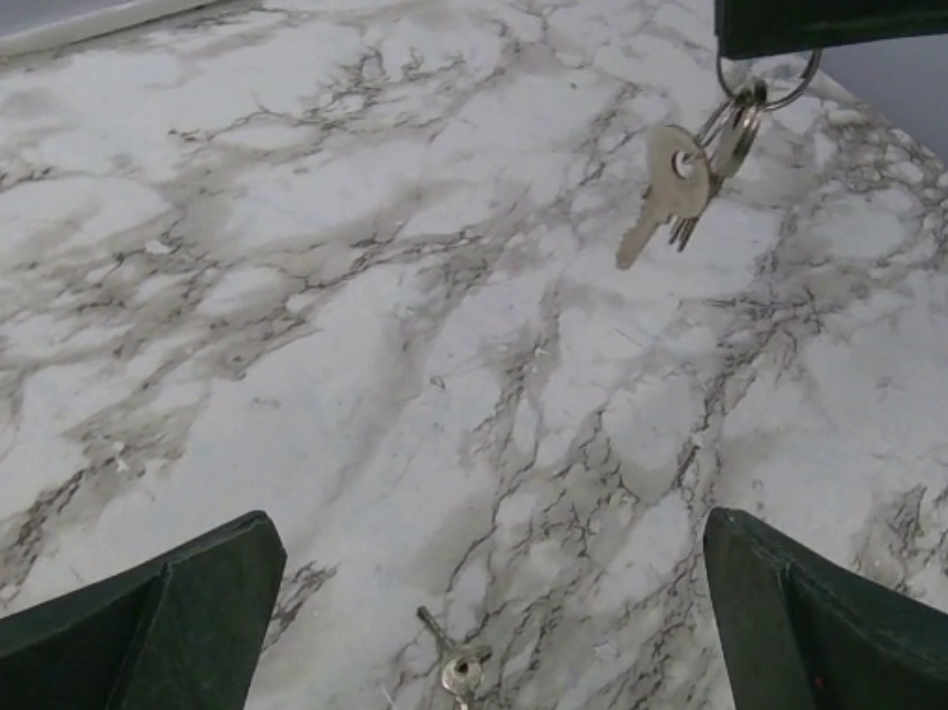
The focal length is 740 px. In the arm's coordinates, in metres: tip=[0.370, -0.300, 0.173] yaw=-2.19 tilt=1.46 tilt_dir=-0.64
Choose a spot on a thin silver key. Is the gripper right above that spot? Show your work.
Thin silver key: pixel (683, 193)
Spot straight below the gripper: (415, 706)
Offset right in the image ≈ 0.035 m
Offset up in the image ≈ 0.069 m
Image right, in the arm's axes = (cos(yaw), sin(yaw)) = (cos(-2.19), sin(-2.19)) = (-0.580, -0.814)
Image up, in the arm's axes = (-sin(yaw), cos(yaw)) = (0.814, -0.580)
Move = offset right · image right + offset up · image up = 0.035 · (-0.580, -0.814) + 0.069 · (0.814, -0.580) = (0.036, -0.069) m
Goal = tip + move = (0.370, -0.300) + (0.036, -0.069) = (0.406, -0.369) m
Distance to move = √(0.036² + (-0.069)²) = 0.078 m
Lined up (within 0.02 m)? 0.078 ≥ 0.02, so no
